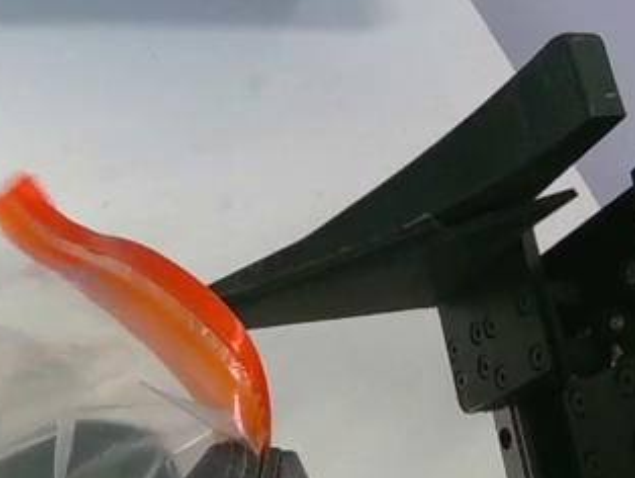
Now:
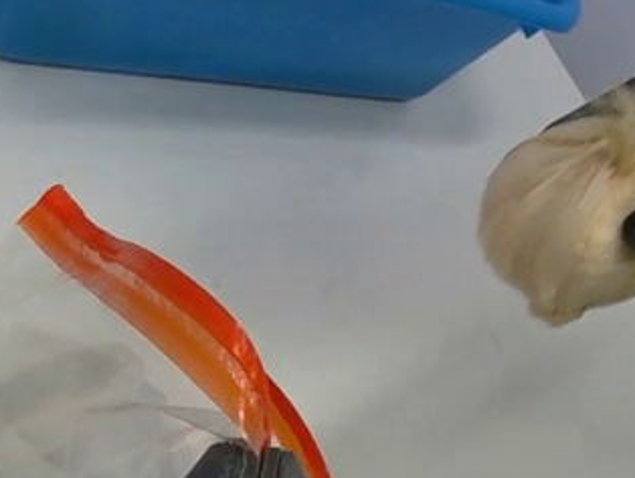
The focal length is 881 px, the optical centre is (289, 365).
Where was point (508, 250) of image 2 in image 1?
moved
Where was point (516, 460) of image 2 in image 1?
[423, 373]
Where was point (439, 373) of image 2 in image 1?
hidden
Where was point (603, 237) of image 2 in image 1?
moved
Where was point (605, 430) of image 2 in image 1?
hidden
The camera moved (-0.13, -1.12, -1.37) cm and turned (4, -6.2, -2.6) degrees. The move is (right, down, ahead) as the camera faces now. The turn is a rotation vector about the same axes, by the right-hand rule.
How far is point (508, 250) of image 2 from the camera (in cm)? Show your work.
Match in image 1: it moved, so can't triangulate
Depth by eye ≈ 20.0 cm
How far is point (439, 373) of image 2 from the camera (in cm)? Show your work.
Match in image 1: hidden, so can't triangulate
Depth by eye ≈ 52.5 cm
